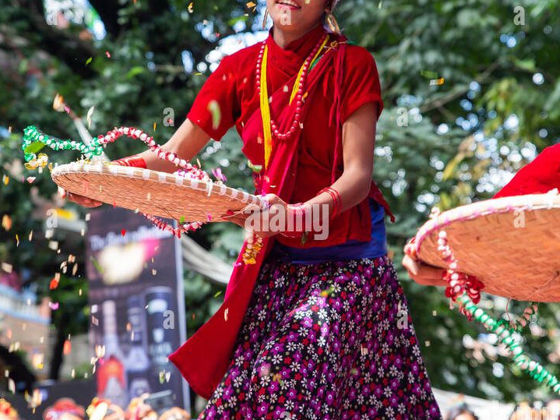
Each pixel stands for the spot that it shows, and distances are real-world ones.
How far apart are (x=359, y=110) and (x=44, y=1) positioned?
7.21m

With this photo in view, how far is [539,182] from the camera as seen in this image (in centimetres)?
296

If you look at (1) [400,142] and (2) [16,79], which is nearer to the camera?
(1) [400,142]

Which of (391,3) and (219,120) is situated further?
(391,3)

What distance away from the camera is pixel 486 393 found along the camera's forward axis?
990 cm

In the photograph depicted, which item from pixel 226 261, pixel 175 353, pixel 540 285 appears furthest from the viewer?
pixel 226 261

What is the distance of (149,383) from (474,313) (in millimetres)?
4369

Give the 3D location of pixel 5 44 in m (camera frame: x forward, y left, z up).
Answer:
(10.21, 2.67, 1.61)

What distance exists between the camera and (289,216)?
2.85m

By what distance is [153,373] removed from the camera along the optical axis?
6711 mm

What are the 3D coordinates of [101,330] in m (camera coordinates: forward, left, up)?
(7.29, 1.25, -0.84)

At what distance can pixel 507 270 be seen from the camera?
259 cm

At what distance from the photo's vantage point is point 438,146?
8.00m

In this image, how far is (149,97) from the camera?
8728 millimetres

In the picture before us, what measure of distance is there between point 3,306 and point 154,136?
1223 cm

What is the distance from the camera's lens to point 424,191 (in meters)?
8.29

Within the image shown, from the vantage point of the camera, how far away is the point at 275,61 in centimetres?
330

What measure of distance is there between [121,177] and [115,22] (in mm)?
7174

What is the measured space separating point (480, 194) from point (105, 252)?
2815 mm

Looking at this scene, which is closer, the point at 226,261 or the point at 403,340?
the point at 403,340

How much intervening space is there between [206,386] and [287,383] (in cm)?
32

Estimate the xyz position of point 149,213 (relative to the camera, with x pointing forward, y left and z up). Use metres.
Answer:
(3.08, 0.39, -0.01)

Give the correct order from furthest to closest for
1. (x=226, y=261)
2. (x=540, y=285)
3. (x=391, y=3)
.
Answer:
(x=391, y=3)
(x=226, y=261)
(x=540, y=285)
